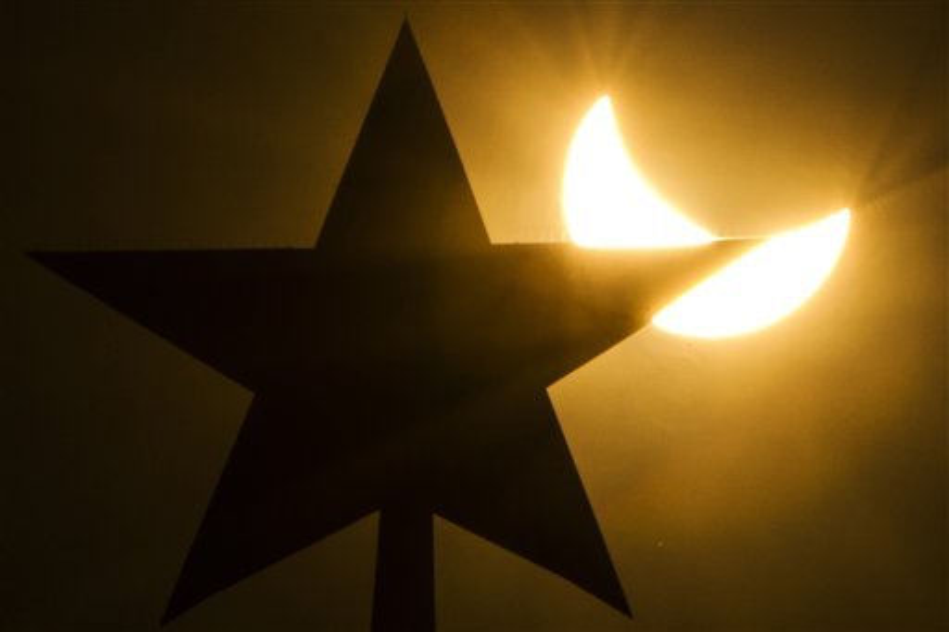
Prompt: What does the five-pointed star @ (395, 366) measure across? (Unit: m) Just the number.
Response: 1.90

